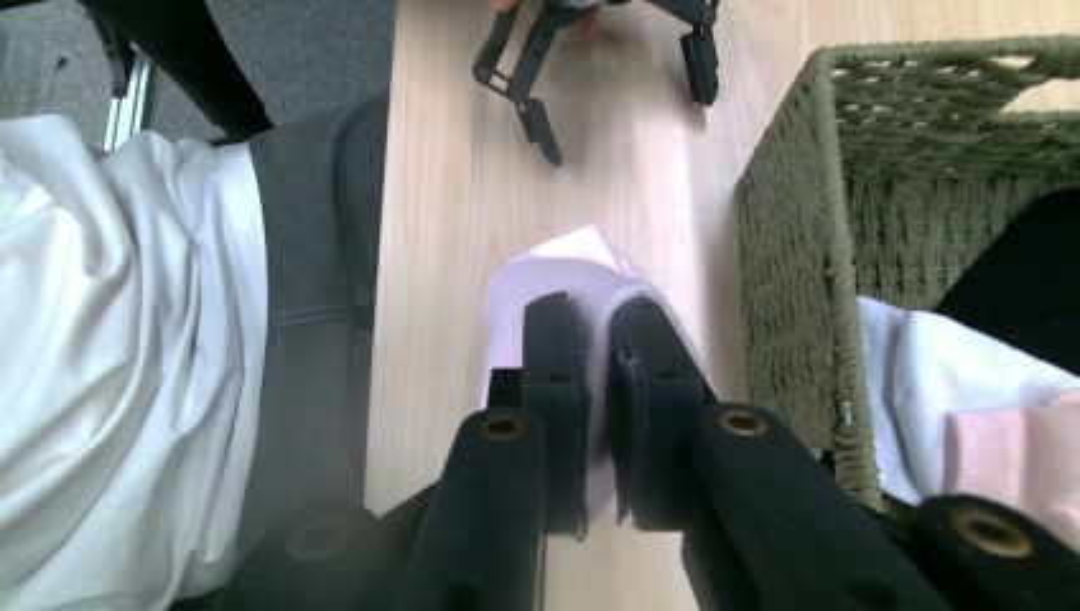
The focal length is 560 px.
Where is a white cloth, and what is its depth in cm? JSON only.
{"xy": [943, 370], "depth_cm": 24.3}
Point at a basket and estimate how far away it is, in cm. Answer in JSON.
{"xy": [895, 174], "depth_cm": 29.5}
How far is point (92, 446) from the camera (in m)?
0.315
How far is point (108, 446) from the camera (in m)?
0.322
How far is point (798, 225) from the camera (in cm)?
22.2
